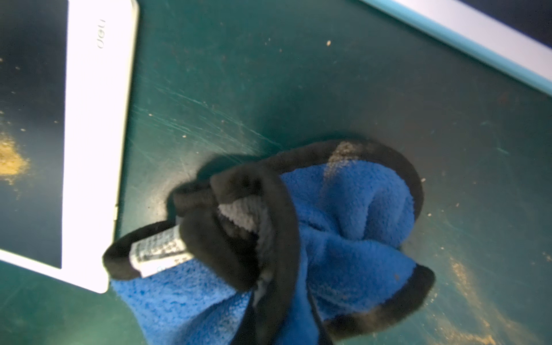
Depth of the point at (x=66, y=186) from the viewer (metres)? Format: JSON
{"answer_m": 0.107}

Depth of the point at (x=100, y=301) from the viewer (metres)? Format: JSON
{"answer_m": 0.130}

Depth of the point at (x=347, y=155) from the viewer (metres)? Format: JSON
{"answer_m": 0.090}

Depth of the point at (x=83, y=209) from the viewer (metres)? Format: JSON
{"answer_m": 0.110}

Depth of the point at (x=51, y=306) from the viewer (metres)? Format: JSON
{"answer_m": 0.133}

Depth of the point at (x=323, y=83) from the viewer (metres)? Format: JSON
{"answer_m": 0.090}

